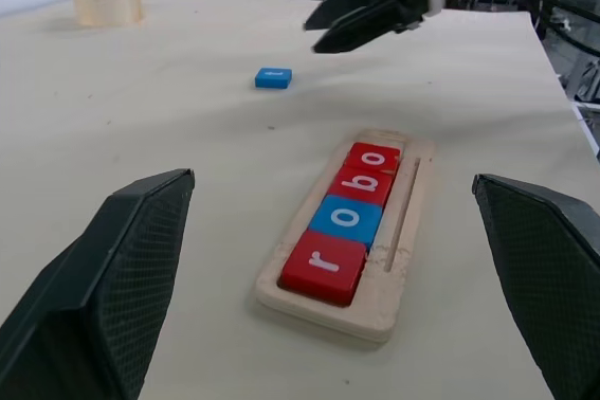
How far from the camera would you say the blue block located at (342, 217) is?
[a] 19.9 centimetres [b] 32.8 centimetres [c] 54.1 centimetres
a

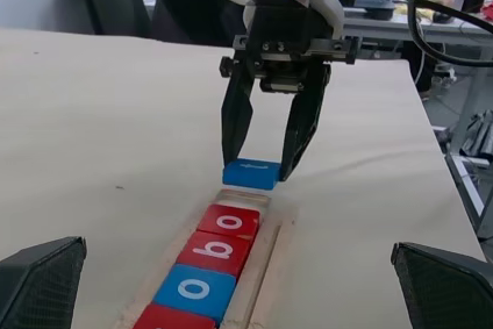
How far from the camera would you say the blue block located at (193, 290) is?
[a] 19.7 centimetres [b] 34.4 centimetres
a

